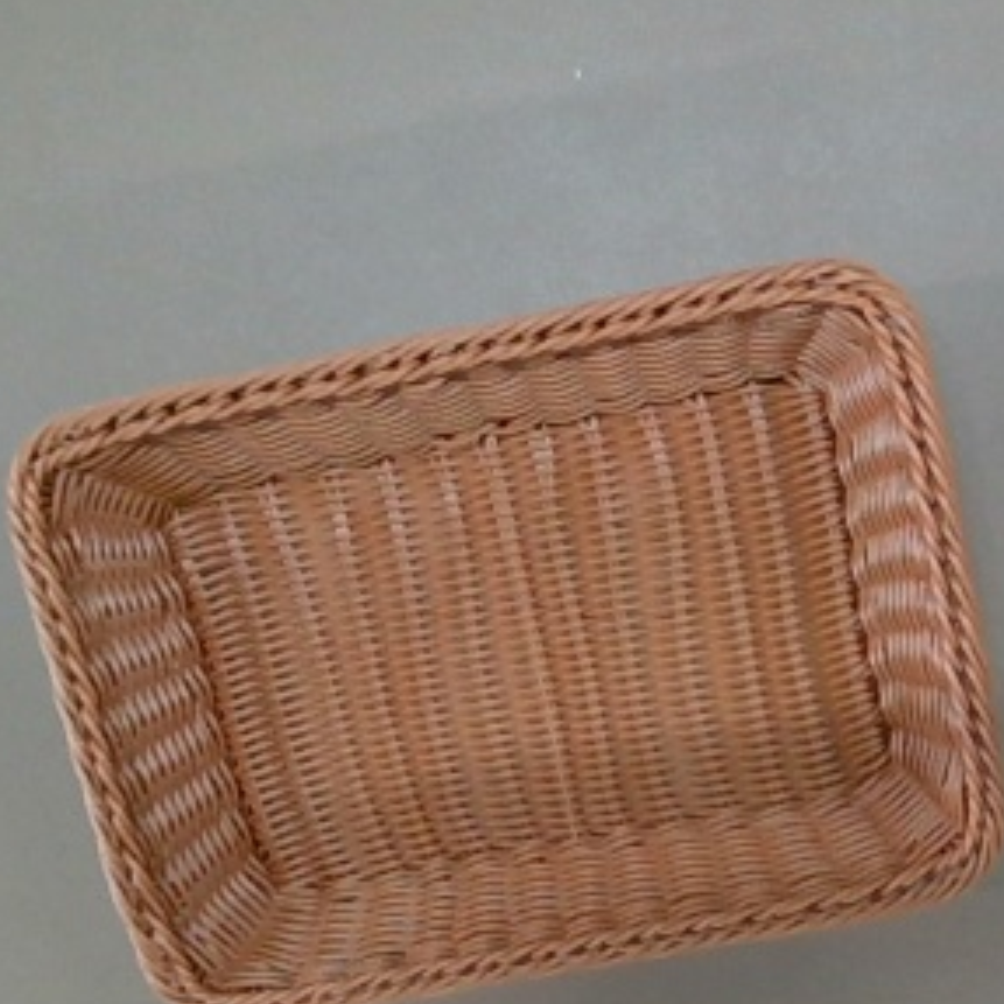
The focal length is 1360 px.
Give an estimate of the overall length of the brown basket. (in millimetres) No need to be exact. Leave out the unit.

337

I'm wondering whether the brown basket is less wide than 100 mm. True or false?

false

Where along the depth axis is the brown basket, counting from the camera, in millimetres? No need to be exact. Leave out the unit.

558

